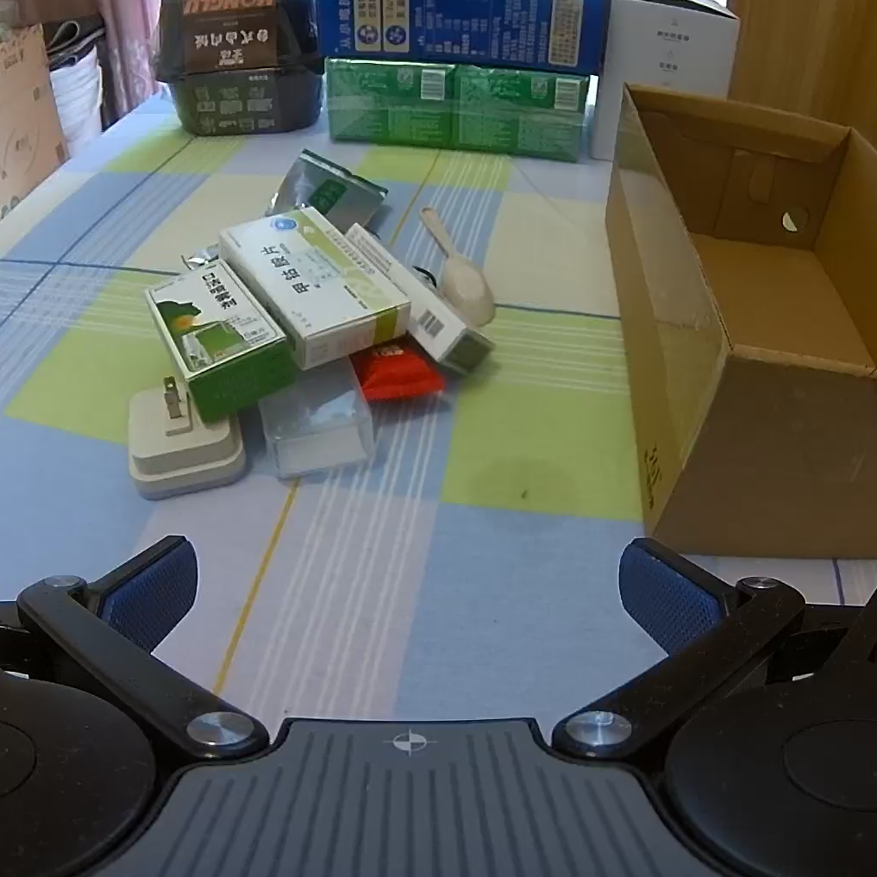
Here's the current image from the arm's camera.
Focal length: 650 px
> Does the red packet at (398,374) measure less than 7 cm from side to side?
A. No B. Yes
B.
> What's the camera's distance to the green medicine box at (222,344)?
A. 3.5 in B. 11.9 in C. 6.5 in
B.
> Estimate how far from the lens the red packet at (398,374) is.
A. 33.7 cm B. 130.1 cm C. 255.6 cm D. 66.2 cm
A.
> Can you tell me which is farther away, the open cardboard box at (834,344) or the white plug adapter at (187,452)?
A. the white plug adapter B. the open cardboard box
B.
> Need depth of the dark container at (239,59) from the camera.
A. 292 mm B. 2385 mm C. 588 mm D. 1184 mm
C.
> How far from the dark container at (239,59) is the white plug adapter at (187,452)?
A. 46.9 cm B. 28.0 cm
A.
